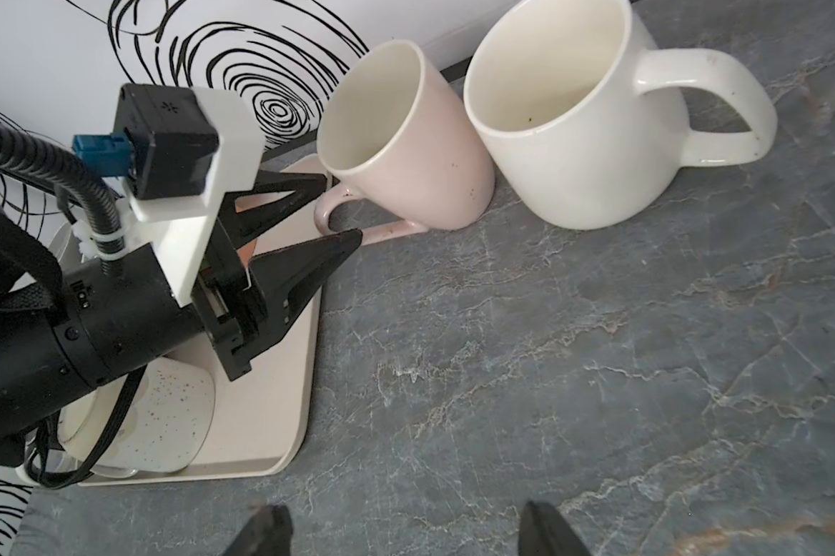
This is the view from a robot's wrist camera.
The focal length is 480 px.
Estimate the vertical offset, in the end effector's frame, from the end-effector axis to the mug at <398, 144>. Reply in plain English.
The up/down move of the end effector in its own frame that lines it up with the mug at <398, 144> is 0.022 m up.
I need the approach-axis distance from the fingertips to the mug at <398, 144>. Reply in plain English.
The fingertips would draw level with the mug at <398, 144> after a forward move of 0.188 m.
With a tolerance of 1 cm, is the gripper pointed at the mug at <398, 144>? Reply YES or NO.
NO.
